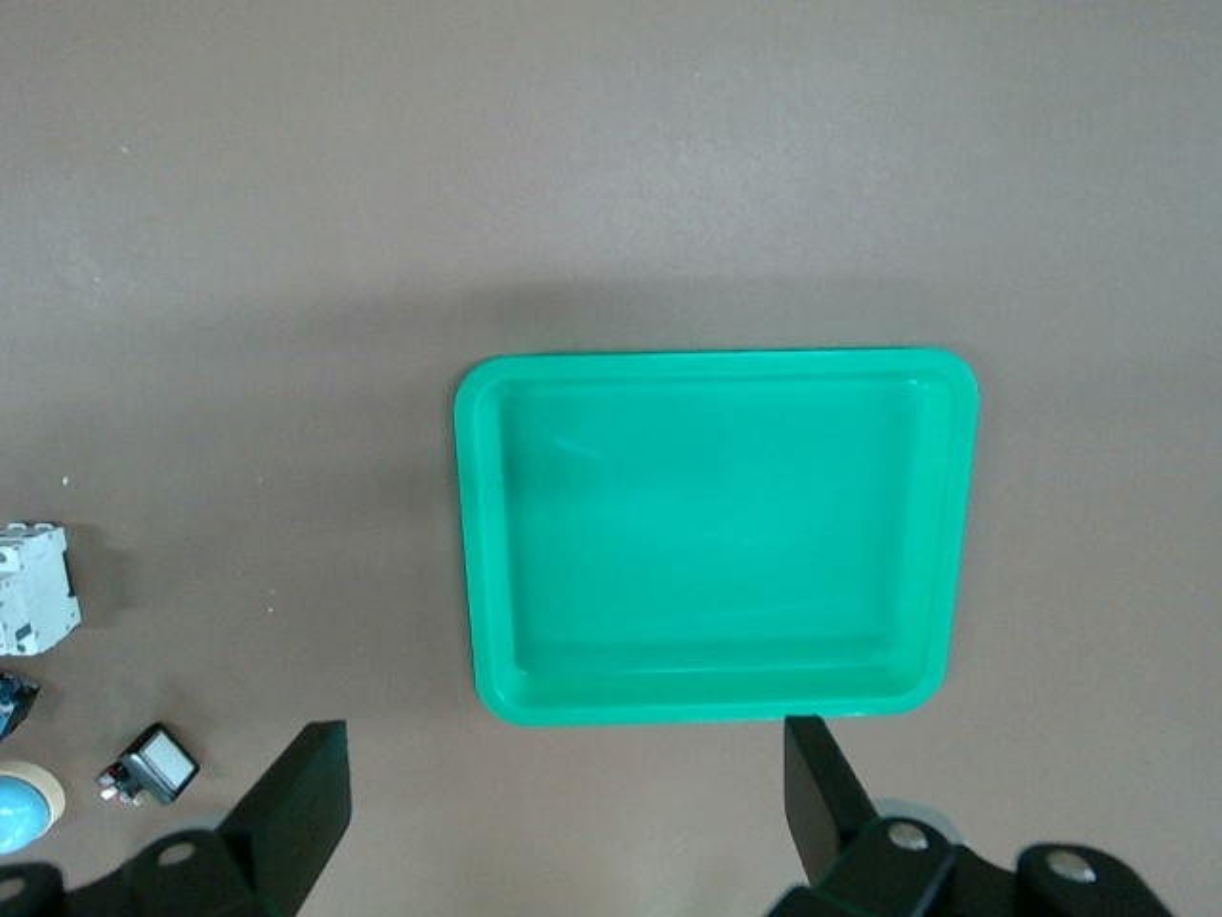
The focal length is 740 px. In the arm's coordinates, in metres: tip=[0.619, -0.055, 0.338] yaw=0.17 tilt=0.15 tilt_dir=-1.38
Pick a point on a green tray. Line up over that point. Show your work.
Green tray: at (711, 535)
Where the gripper would land: (592, 414)
Gap right in the image ~ 0.081 m
Gap up in the image ~ -0.087 m
Image right, in the arm's axes = (cos(yaw), sin(yaw)) = (cos(0.17), sin(0.17)) = (0.986, 0.169)
Image up, in the arm's axes = (-sin(yaw), cos(yaw)) = (-0.169, 0.986)
Move = gap right * image right + gap up * image up = 0.081 * (0.986, 0.169) + (-0.087) * (-0.169, 0.986) = (0.095, -0.072) m
Target = tip + move = (0.619, -0.055) + (0.095, -0.072) = (0.714, -0.127) m
Distance to move = sqrt(0.095**2 + (-0.072)**2) = 0.119 m
Lined up already (within 0.02 m)? 0.119 >= 0.02, so no
